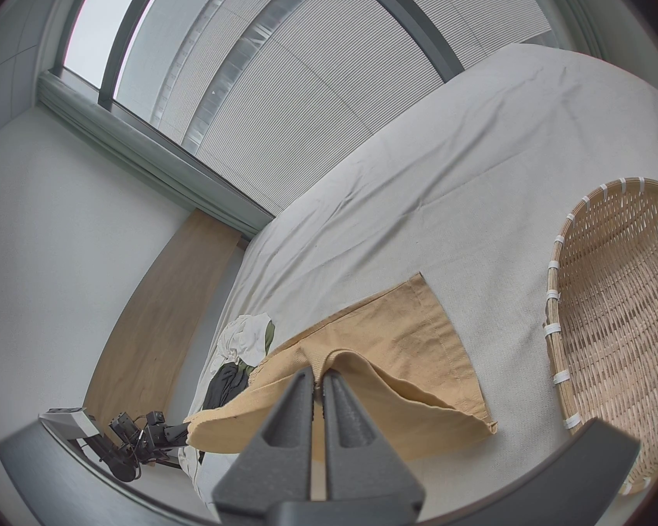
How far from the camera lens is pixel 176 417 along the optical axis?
648 millimetres

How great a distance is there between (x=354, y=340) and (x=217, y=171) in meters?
1.378

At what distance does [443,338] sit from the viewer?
227 mm

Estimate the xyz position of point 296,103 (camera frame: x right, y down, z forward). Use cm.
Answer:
(-15.9, -82.8, 86.5)

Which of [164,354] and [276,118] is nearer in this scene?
[164,354]

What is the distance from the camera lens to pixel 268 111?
90.1cm

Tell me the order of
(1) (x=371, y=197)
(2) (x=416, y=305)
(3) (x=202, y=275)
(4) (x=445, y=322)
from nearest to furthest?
1. (4) (x=445, y=322)
2. (2) (x=416, y=305)
3. (1) (x=371, y=197)
4. (3) (x=202, y=275)

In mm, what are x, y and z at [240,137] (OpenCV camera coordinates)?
(-515, -745, 1006)

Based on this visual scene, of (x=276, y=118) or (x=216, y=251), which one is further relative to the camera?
(x=216, y=251)

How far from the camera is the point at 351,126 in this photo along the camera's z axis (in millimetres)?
939

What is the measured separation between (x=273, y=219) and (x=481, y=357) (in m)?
1.355

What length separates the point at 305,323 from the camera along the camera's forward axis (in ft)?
1.510

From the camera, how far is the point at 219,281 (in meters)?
1.176

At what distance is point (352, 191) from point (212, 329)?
1.024 metres

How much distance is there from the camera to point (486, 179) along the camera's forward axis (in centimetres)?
29.5

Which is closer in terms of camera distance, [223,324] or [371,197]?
[371,197]

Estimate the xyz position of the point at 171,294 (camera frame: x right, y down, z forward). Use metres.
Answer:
(-0.849, 0.170, 0.892)

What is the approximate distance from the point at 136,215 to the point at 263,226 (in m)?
0.871

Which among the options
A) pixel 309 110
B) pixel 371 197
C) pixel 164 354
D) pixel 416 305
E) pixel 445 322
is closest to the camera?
pixel 445 322

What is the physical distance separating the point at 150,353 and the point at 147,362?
0.049m

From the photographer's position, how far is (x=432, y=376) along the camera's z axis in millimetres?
212

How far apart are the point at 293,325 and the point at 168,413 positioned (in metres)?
0.873

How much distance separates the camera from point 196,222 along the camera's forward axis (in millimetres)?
1184
